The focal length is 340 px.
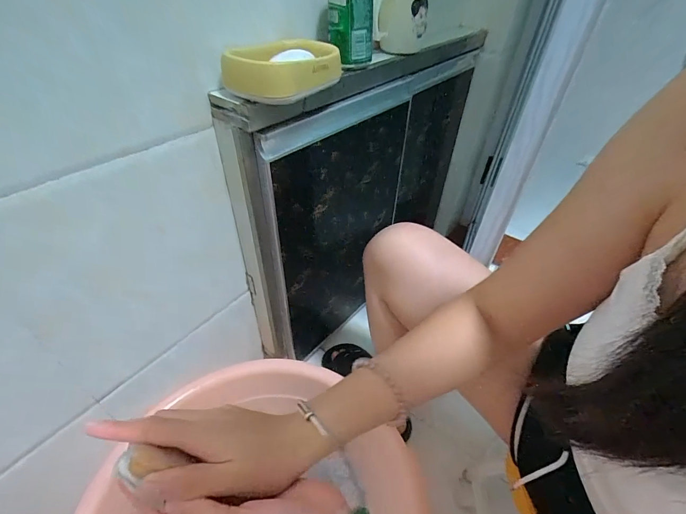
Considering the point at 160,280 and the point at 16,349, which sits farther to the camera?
the point at 160,280

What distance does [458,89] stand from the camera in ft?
2.72

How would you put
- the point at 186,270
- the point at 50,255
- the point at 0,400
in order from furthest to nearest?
the point at 186,270, the point at 0,400, the point at 50,255

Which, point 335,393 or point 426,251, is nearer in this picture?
point 335,393

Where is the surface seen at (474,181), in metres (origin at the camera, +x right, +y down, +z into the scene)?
(0.418, -0.240, 1.086)

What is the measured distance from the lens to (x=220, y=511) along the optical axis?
221 millimetres

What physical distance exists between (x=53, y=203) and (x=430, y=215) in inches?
38.52

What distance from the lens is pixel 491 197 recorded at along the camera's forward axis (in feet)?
3.66

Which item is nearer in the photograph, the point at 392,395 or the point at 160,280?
the point at 392,395

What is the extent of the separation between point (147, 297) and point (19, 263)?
6.12 inches

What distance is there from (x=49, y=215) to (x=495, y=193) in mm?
1114

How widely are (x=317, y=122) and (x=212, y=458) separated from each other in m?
0.40

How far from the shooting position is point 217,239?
53.2 cm

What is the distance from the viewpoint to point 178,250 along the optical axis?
1.572 feet

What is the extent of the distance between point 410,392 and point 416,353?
0.117 feet

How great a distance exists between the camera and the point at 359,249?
694mm

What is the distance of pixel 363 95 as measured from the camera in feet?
1.71

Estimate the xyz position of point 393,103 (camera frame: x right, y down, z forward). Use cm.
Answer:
(8.6, -26.1, 58.1)

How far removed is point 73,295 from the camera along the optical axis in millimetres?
373

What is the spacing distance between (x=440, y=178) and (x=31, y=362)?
3.224 feet

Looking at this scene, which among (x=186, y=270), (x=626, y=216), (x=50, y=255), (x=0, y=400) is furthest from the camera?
(x=186, y=270)

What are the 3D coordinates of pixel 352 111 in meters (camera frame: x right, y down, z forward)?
(0.015, -0.220, 0.517)

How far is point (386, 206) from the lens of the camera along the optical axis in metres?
0.68
